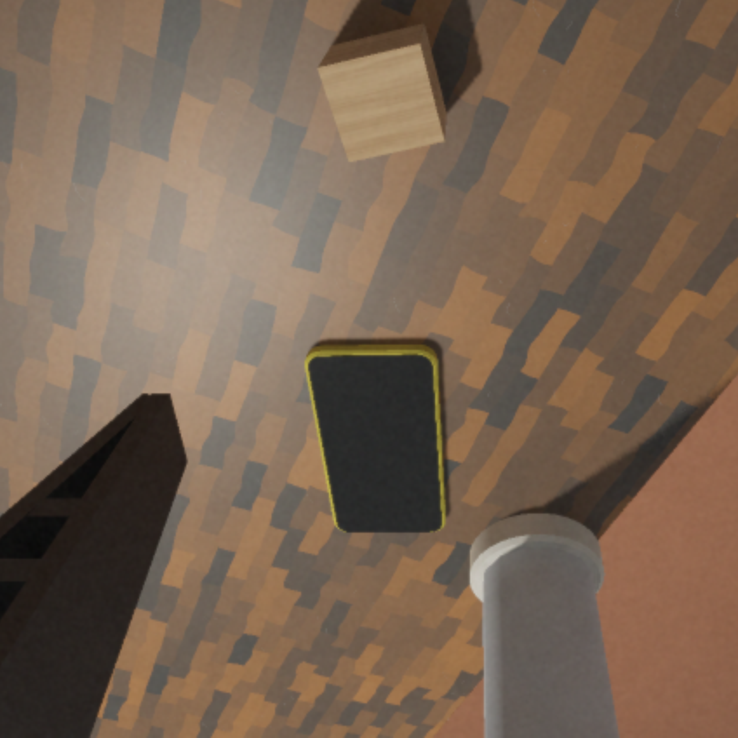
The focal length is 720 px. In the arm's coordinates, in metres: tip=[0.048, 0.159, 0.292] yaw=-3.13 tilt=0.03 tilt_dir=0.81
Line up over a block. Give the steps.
Block: at (385, 93)
Where the gripper would land: (485, 29)
Offset right in the picture: about -0.039 m
Offset up in the picture: about -0.018 m
Picture right, in the arm's axes = (cos(yaw), sin(yaw)) = (cos(-3.13), sin(-3.13)) = (-1.000, -0.012)
Picture up, in the arm's axes = (-sin(yaw), cos(yaw)) = (0.012, -1.000)
Move = offset right * picture right + offset up * picture up = -0.039 * (-1.000, -0.012) + (-0.018) * (0.012, -1.000) = (0.039, 0.018) m
New position = tip + move = (0.048, 0.159) + (0.039, 0.018) = (0.087, 0.177) m
Length of the move = sqrt(0.039^2 + 0.018^2) = 0.043 m
Lined up before moving (within 0.02 m)? 0.043 >= 0.02, so no
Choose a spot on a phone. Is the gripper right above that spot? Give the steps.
Phone: at (380, 436)
Where the gripper would land: (485, 29)
Offset right in the picture: about -0.053 m
Offset up in the picture: about -0.225 m
Picture right, in the arm's axes = (cos(yaw), sin(yaw)) = (cos(-3.13), sin(-3.13)) = (-1.000, -0.012)
Picture up, in the arm's axes = (-sin(yaw), cos(yaw)) = (0.012, -1.000)
Move = offset right * picture right + offset up * picture up = -0.053 * (-1.000, -0.012) + (-0.225) * (0.012, -1.000) = (0.050, 0.226) m
New position = tip + move = (0.048, 0.159) + (0.050, 0.226) = (0.098, 0.385) m
Length of the move = sqrt(0.050^2 + 0.226^2) = 0.231 m
Lined up (within 0.02 m)? 0.231 >= 0.02, so no
